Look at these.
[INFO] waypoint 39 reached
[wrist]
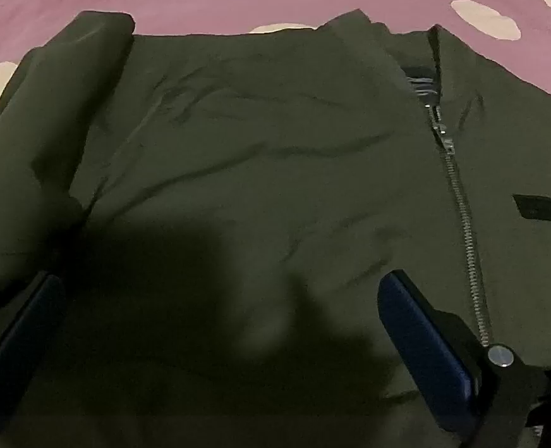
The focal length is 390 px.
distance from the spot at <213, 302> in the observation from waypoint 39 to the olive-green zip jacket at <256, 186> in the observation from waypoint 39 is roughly 7.2 cm
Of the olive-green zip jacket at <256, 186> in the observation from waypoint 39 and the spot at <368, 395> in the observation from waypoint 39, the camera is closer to the spot at <368, 395> in the observation from waypoint 39.
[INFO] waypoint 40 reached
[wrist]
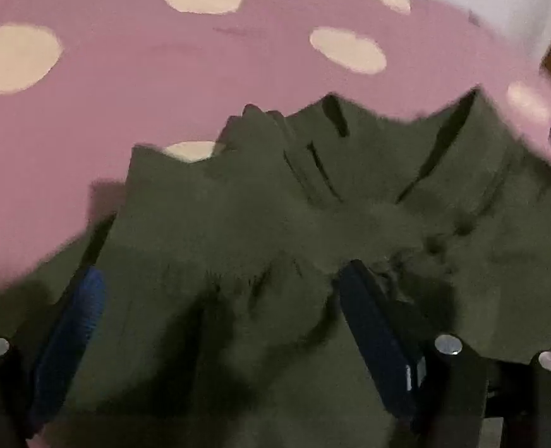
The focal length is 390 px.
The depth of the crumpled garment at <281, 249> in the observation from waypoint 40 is 21.6 cm.
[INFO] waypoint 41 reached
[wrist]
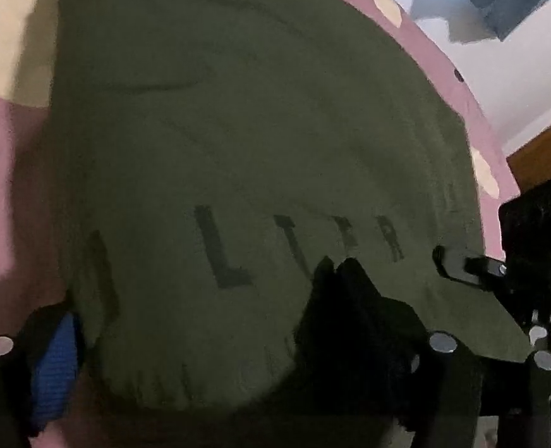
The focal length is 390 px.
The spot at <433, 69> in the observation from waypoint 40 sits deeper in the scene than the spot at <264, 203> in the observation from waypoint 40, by 24.0 cm.
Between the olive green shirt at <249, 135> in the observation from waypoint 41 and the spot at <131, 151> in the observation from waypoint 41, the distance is 4.0 cm.
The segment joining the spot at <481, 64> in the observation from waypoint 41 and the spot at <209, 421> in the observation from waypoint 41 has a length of 148.8 cm.
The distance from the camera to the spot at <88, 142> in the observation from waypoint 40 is 24.2 cm.
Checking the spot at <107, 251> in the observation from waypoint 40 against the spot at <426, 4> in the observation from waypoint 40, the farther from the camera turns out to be the spot at <426, 4> in the observation from waypoint 40.
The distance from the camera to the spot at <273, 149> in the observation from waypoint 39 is 23.3 cm.
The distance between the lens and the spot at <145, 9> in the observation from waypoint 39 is 32.8 cm.
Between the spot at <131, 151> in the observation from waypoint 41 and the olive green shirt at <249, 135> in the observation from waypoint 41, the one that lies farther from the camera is the olive green shirt at <249, 135> in the observation from waypoint 41.
